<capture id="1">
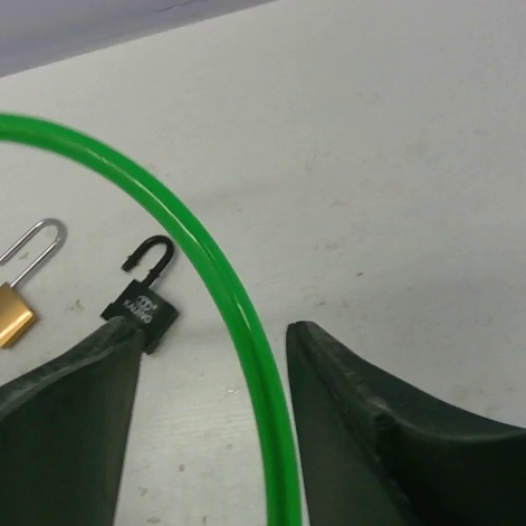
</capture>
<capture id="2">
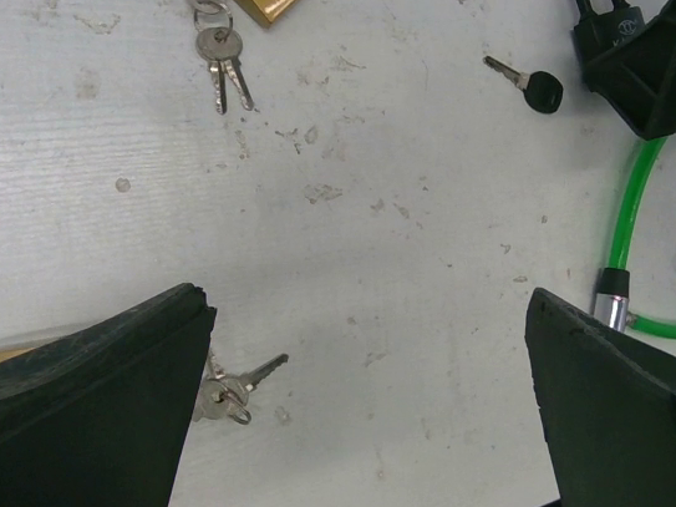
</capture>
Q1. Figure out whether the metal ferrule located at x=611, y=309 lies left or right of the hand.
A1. Right.

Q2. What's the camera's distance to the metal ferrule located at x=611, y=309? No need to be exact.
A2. 0.37 m.

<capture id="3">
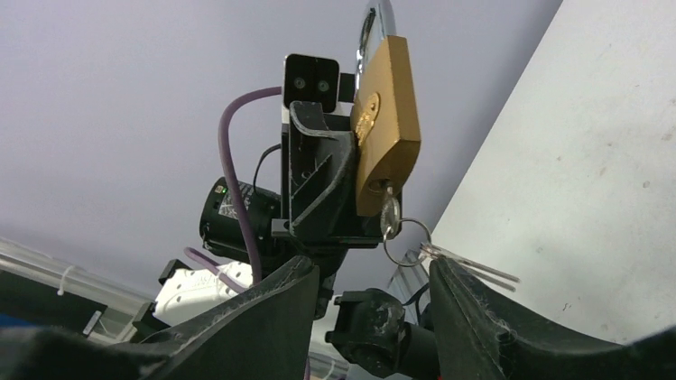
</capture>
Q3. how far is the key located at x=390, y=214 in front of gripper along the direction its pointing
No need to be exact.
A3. 0.03 m.

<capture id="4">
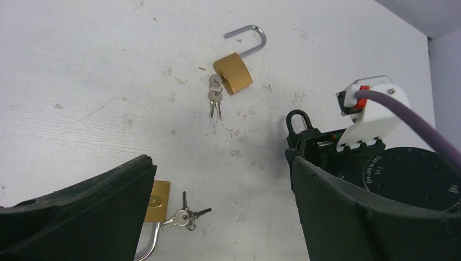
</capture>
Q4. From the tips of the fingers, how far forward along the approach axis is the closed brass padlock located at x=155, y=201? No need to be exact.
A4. 0.04 m.

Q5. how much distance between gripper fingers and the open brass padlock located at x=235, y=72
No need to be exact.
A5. 0.25 m.

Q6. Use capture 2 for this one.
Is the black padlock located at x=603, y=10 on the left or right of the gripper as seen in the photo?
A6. Right.

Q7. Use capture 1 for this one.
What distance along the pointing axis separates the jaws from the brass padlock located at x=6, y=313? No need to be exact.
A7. 0.19 m.

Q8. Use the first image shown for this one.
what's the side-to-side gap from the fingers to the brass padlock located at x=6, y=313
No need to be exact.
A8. Left by 0.21 m.

